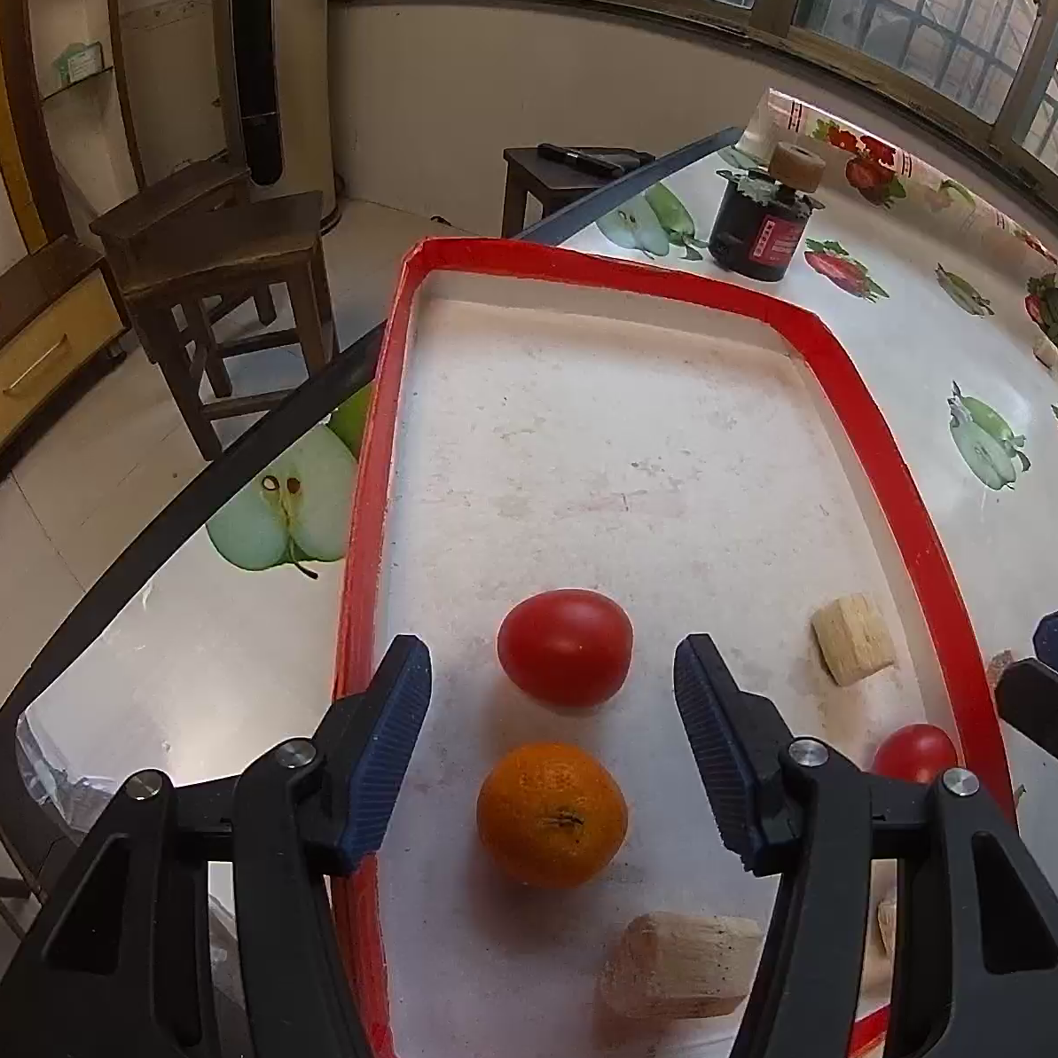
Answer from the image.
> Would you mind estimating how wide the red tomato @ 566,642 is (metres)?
The red tomato @ 566,642: about 0.034 m.
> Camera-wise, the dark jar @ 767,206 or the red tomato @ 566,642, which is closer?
It looks like the red tomato is nearer.
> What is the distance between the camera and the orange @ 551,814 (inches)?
About 4.0 in from the camera.
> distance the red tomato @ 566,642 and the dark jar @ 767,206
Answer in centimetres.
I'd say 29.4 cm.
